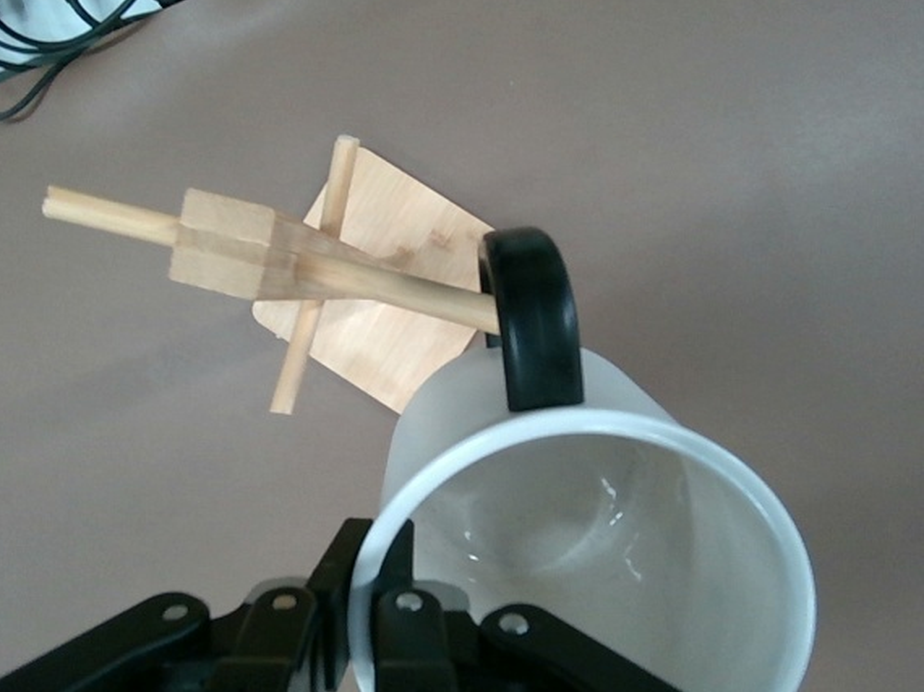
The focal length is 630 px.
the black handle at (519, 260) depth estimate = 0.13 m
the black handle at (519, 260) tip-to-tip length = 0.04 m
the cup at (555, 493) observed depth = 0.21 m
